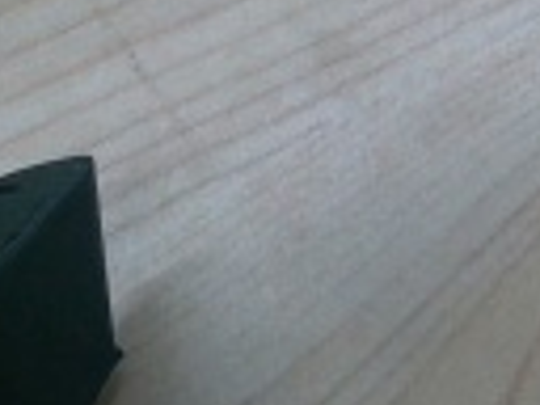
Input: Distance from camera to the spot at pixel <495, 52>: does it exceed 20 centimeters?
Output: Nope.
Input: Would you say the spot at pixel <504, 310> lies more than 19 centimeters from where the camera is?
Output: Nope.
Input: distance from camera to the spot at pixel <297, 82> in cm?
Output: About 11.9 centimeters.
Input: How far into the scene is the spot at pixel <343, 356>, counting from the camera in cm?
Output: About 10.2 centimeters.
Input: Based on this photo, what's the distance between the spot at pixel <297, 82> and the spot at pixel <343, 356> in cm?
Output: About 3.7 centimeters.
